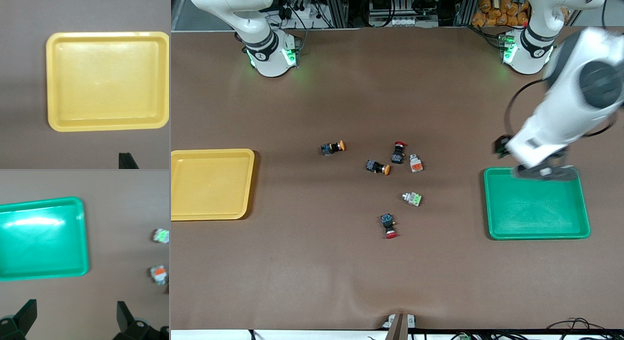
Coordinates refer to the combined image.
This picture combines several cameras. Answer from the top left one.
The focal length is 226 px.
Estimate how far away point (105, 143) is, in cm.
64.4
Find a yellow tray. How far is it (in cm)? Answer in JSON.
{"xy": [108, 80], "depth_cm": 62.6}
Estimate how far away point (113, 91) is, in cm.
63.0
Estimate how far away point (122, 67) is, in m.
0.623
